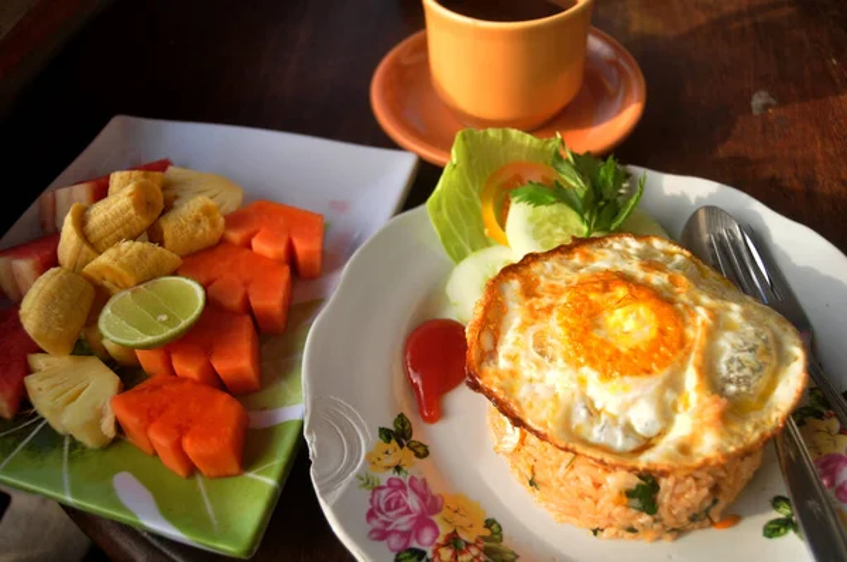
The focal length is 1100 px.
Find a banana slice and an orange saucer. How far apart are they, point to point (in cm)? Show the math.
Banana slice: pixel (130, 264), depth ≈ 48.1 cm
Orange saucer: pixel (573, 123), depth ≈ 54.6 cm
Offset across the image ≈ 21.4 cm
Depth offset = 54.6 - 48.1 = 6.5 cm
Straight-line distance = √(offset across the image² + depth offset²) = √(21.4² + 6.5²) = 22.4 cm
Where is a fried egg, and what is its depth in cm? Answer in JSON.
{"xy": [633, 353], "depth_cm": 38.0}
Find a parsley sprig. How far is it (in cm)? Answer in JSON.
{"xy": [586, 191], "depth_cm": 47.3}
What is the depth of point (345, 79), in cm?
60.2
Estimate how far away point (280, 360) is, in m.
0.473
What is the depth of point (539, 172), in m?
0.506
